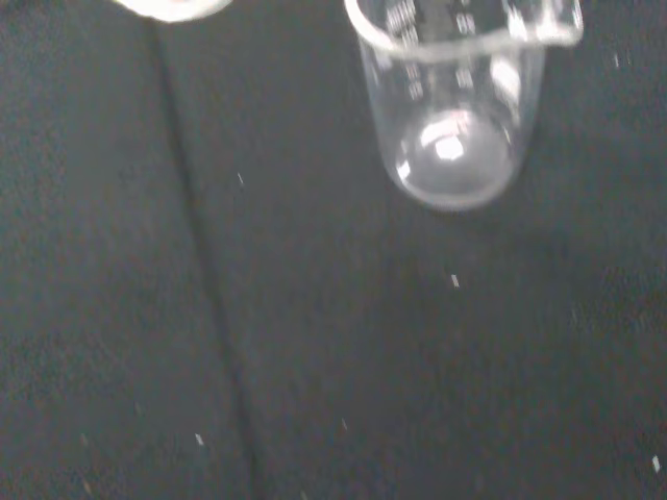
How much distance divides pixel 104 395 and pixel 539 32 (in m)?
0.169

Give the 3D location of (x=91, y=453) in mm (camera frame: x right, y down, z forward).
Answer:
(-77, 64, 201)

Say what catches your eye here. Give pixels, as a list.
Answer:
- beaker [455,99]

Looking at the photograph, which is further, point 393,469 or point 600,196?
point 600,196

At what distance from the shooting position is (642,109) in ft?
0.742

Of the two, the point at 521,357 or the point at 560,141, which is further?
the point at 560,141

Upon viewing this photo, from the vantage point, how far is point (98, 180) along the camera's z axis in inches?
9.95

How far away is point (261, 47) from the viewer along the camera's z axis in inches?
10.76

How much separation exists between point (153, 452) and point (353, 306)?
0.077 m

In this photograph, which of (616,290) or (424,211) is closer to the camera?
(616,290)

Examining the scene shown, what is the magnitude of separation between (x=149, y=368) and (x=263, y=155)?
8.9 cm

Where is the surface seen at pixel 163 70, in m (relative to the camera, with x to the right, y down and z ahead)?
(-0.075, -0.078, 0.276)

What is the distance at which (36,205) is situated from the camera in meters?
0.252

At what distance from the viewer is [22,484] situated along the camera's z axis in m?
0.200

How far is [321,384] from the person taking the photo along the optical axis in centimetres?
19.8

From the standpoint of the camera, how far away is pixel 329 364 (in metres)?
0.201

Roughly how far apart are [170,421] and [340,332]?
60 millimetres

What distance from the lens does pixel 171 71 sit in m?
0.275
